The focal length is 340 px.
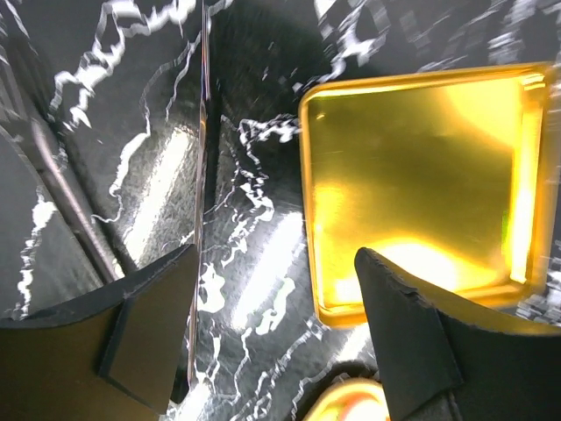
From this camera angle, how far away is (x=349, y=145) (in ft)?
0.777

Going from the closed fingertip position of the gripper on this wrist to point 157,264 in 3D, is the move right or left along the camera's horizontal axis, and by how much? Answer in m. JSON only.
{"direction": "left", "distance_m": 0.042}

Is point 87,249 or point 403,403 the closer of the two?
point 403,403

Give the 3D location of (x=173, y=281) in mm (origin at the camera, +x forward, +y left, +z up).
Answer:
(117, 37, -23)

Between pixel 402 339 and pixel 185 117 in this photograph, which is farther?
pixel 185 117

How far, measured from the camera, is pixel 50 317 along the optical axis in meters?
0.071

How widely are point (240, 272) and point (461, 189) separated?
0.574 feet

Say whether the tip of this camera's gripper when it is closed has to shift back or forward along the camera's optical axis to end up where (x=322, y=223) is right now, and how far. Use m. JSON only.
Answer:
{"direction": "forward", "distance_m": 0.100}

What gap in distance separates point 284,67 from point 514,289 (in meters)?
0.247

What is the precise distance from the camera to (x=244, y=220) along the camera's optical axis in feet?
0.802

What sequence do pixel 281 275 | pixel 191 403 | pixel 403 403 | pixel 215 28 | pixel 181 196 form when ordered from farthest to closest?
pixel 191 403 > pixel 281 275 > pixel 181 196 > pixel 215 28 > pixel 403 403

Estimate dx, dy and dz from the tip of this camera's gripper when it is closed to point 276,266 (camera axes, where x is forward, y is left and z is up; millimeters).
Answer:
(106, 2, -20)

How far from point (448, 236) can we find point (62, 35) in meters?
0.295

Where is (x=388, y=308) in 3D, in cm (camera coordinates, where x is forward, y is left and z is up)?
(11.0, -3.5, -3.0)

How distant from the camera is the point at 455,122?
0.239m

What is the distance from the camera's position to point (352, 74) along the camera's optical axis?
226 mm

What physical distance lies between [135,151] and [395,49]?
0.609 ft

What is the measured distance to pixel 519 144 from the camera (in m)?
0.246

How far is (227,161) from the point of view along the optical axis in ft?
0.766

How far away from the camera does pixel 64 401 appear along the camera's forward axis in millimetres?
64

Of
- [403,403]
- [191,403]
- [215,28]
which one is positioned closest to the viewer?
[403,403]

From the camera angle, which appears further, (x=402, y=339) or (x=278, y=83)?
(x=278, y=83)

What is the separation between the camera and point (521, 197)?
0.841 ft

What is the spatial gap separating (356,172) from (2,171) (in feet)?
0.780

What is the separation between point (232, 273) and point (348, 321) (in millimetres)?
97

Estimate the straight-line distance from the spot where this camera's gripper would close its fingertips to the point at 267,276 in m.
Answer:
0.111

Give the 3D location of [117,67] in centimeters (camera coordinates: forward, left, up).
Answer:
(21.3, 10.3, 9.2)
